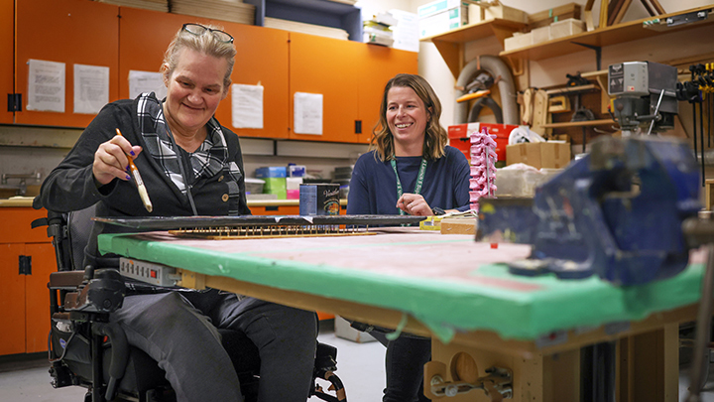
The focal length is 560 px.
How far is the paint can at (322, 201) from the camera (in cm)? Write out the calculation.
Opposite edges: (299, 199), (339, 199)
Physical size across the line of sight ~ 10.4 cm
Apparent size = 339 - 299 = 40 px
Distance from the camera = focal length * physical size / apparent size = 560 * 10.4 / 40 = 145.6 cm
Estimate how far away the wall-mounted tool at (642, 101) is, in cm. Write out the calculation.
Opposite edges: (646, 61), (646, 133)
Physical size across the line of sight ~ 28.0 cm
Apparent size = 133 - 61 = 72 px
Distance from the camera = focal length * physical size / apparent size = 560 * 28.0 / 72 = 217.8 cm
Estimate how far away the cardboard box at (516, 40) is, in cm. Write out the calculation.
Opposite edges: (503, 44), (531, 36)
Physical size across the line of sight ~ 19.2 cm
Apparent size = sqrt((531 - 503)**2 + (44 - 36)**2) = 29 px
Distance from the camera = focal length * physical size / apparent size = 560 * 19.2 / 29 = 370.8 cm
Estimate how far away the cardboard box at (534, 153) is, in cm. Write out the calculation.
Opposite edges: (506, 156), (570, 154)
Physical size across the line of sight ~ 38.7 cm
Apparent size = sqrt((570 - 506)**2 + (156 - 154)**2) = 64 px
Distance from the camera = focal length * physical size / apparent size = 560 * 38.7 / 64 = 338.6 cm
